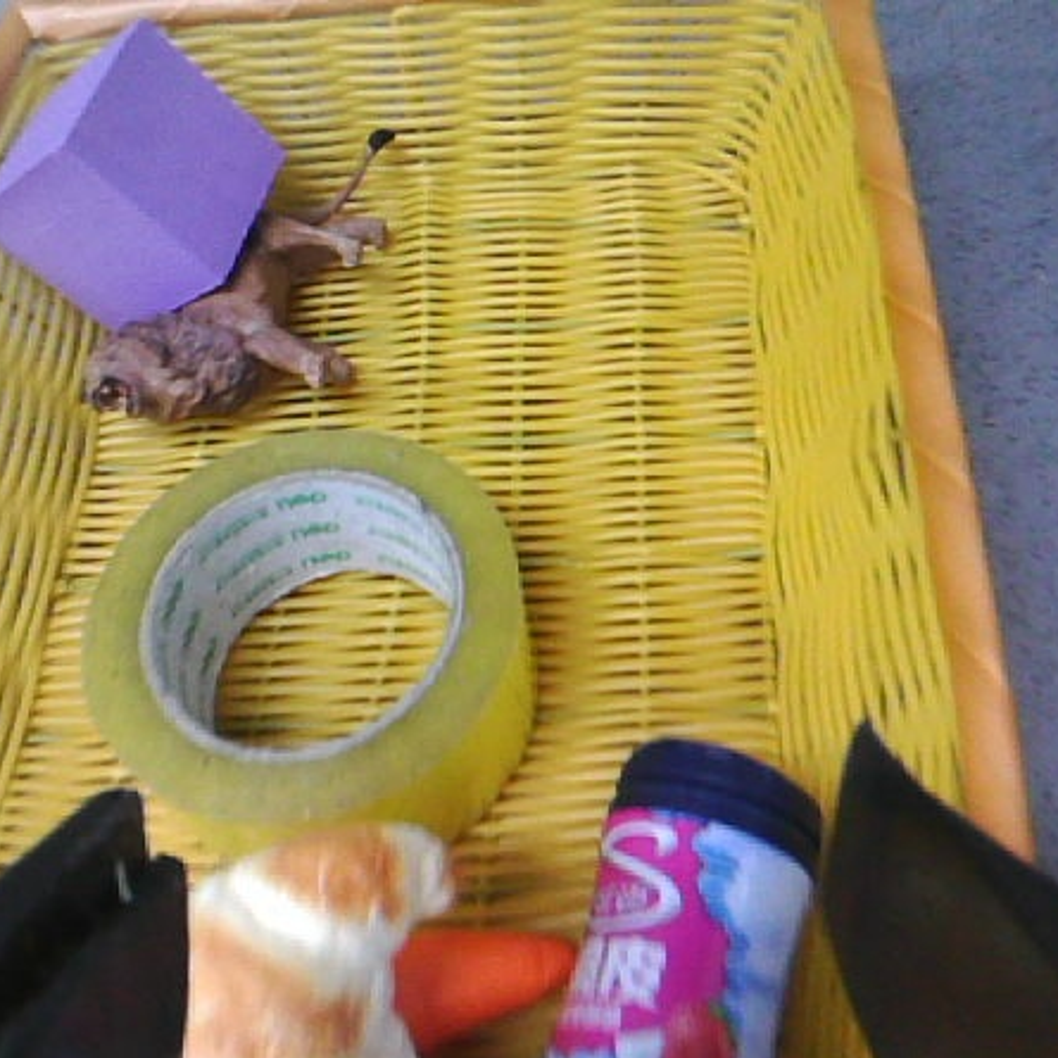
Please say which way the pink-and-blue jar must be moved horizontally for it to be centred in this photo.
left
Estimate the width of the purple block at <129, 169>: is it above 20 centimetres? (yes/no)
no
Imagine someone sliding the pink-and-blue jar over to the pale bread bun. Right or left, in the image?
left
